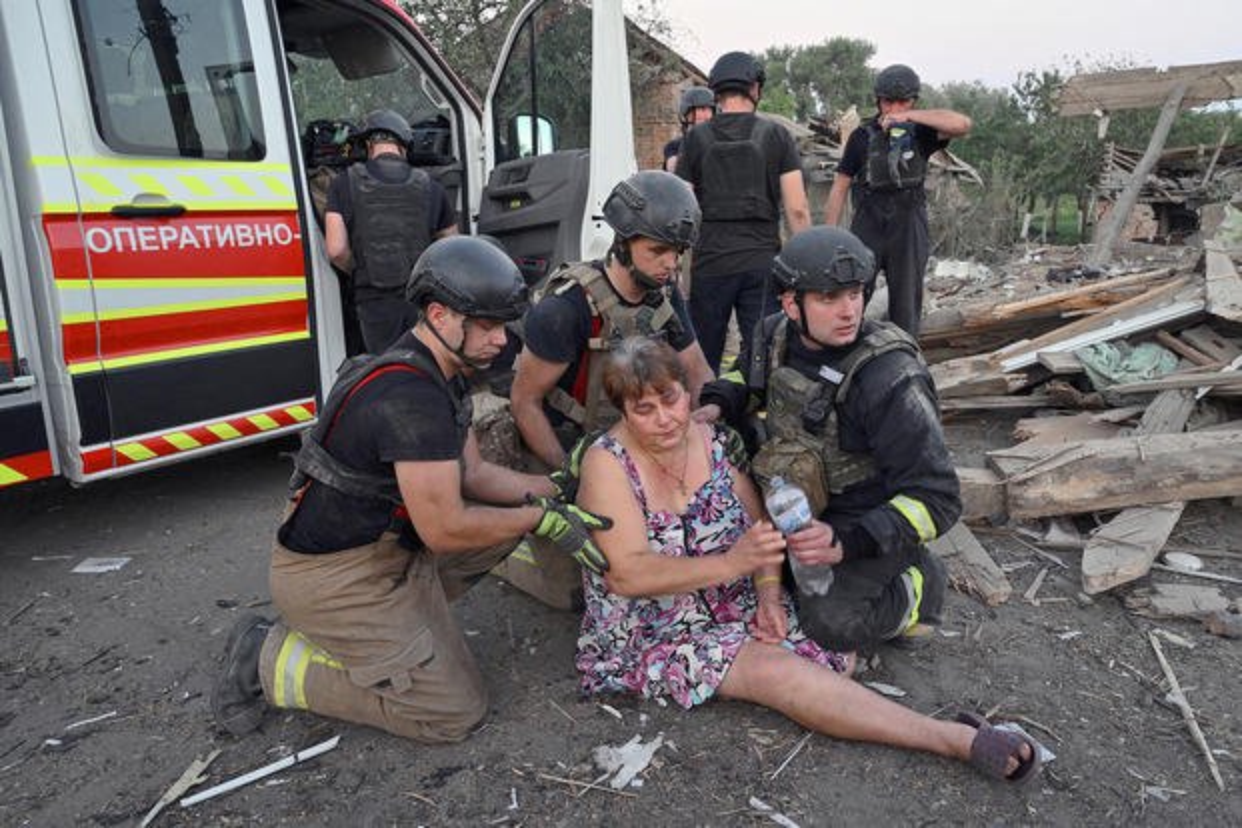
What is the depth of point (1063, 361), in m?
5.242
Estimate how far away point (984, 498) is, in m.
3.893
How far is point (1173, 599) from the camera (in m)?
3.219
